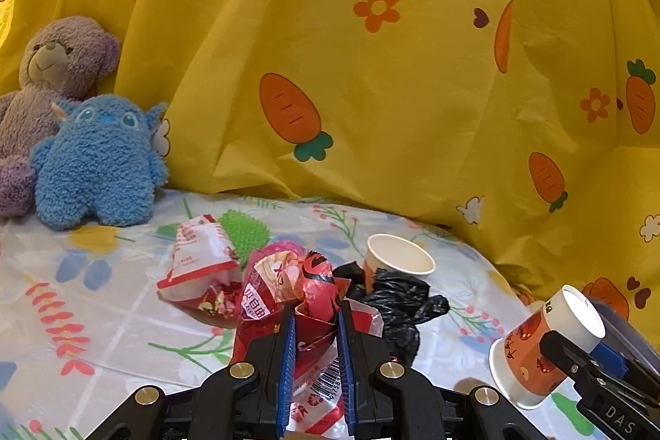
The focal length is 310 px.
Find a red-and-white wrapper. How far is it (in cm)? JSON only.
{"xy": [203, 278], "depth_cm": 23.9}
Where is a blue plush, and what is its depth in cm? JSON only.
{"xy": [101, 168], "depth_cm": 29.8}
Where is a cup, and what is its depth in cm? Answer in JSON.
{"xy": [525, 377], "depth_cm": 16.7}
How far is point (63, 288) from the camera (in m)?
0.217
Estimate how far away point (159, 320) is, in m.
0.235
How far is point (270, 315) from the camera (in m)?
0.112
